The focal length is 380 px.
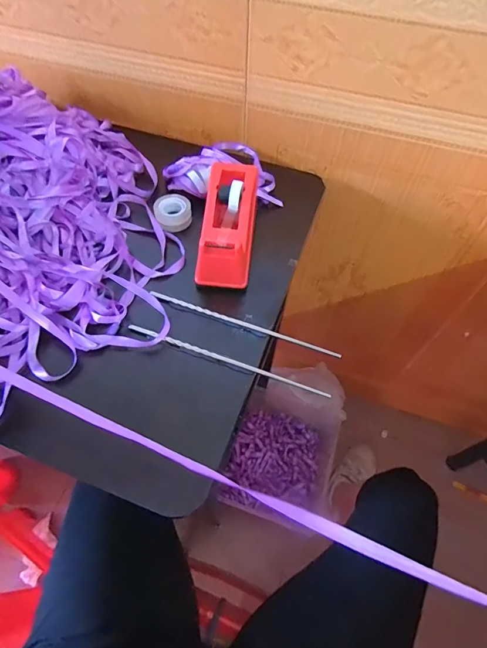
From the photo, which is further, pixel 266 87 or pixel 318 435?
pixel 318 435

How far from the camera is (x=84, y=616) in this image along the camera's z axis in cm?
42.9

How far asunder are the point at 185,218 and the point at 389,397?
87.0 cm

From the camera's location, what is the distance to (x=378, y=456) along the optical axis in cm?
116.4

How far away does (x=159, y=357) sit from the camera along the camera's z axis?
403 mm

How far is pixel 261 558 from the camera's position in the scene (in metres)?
1.248

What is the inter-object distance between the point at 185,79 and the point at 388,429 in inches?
41.11

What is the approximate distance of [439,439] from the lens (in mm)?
1095

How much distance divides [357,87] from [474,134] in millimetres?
164

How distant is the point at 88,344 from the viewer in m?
0.395

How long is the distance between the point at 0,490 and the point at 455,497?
1274 mm

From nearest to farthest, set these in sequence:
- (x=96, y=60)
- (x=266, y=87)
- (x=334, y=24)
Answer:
(x=334, y=24), (x=266, y=87), (x=96, y=60)

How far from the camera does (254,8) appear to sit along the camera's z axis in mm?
460

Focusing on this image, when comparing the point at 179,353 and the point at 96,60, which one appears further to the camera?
the point at 96,60

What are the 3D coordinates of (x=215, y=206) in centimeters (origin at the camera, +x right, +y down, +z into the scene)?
(-3.3, -13.8, 44.0)

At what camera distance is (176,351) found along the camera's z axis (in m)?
0.404

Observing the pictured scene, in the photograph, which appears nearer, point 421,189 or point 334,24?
point 334,24

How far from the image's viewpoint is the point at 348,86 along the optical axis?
1.611ft

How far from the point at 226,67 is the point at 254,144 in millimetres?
113

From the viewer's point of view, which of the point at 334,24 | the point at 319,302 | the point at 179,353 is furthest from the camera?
the point at 319,302

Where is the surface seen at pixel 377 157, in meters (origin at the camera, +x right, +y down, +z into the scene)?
(0.199, -0.246, 0.557)

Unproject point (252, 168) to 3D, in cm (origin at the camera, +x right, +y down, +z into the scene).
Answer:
(1.1, -19.1, 46.2)

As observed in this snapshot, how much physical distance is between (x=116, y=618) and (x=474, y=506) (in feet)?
3.314
